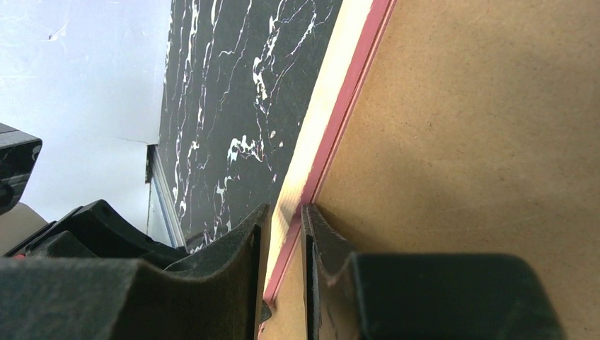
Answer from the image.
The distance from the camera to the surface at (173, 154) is 42.3 centimetres.
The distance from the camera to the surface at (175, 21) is 36.7 centimetres.
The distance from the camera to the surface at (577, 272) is 7.3 centimetres.
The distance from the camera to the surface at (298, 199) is 15.5 centimetres.
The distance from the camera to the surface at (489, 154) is 8.6 centimetres.
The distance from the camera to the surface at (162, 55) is 43.0 centimetres.
